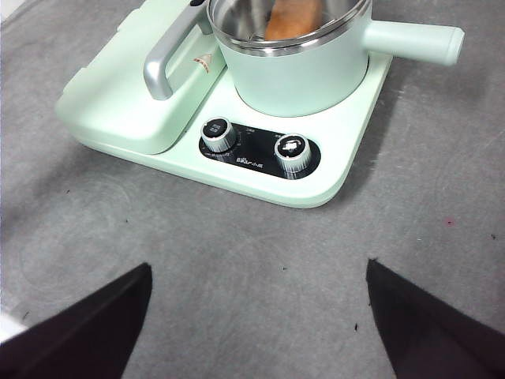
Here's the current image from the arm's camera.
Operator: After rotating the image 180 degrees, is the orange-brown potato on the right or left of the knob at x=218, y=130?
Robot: left
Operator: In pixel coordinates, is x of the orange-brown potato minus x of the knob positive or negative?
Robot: positive
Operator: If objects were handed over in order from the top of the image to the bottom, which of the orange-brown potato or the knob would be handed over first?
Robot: the orange-brown potato
